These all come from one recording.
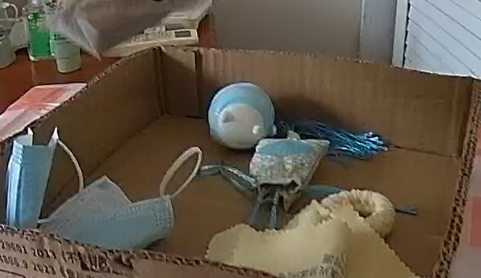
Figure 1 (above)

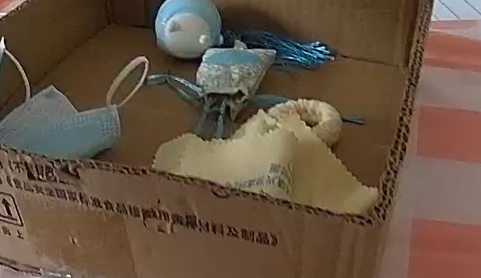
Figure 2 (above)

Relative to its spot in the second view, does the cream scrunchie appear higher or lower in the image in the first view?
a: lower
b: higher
a
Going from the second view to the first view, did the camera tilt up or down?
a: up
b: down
a
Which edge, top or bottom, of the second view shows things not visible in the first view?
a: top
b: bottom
b
